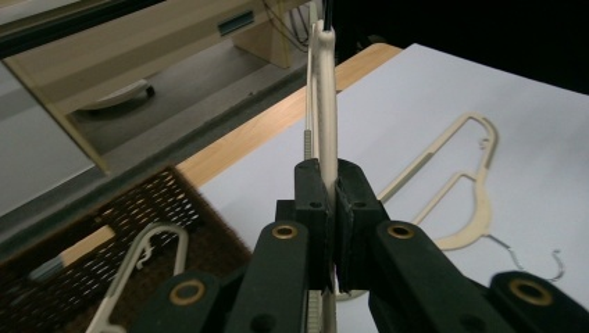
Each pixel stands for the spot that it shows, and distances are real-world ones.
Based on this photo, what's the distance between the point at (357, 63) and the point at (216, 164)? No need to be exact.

41cm

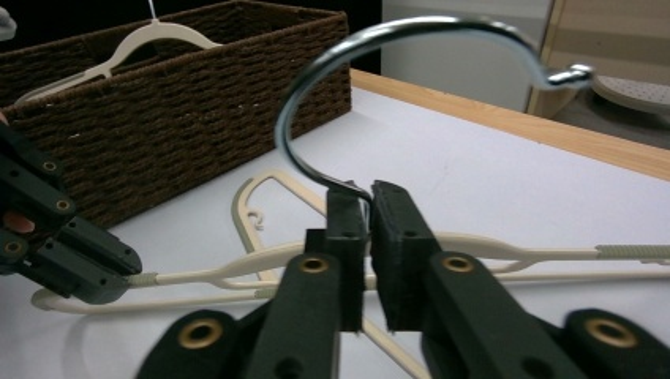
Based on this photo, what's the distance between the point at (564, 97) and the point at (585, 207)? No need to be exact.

158cm

